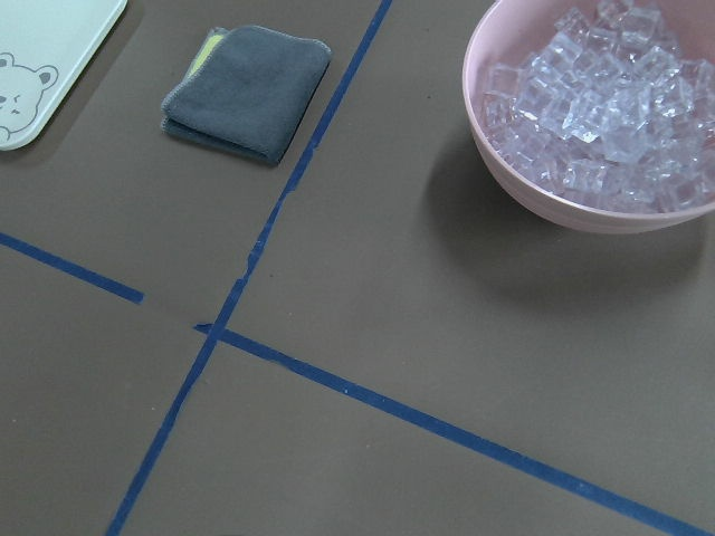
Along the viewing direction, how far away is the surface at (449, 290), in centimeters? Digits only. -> 38.4
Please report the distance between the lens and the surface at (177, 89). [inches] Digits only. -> 18.2
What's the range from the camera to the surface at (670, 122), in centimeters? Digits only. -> 34.1
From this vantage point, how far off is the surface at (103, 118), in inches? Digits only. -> 19.2
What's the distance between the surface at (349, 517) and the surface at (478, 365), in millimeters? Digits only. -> 134
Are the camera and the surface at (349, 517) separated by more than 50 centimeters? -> No
